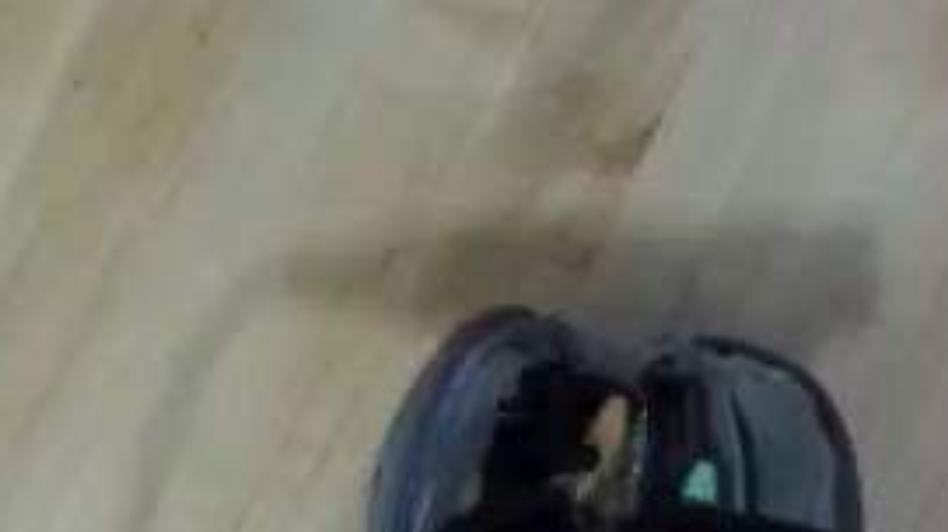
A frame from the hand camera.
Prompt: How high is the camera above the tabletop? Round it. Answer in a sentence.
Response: The camera is 39 cm above the tabletop.

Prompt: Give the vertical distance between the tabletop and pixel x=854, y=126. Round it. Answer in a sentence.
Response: Measured up from the tabletop, pixel x=854, y=126 is at 0 cm.

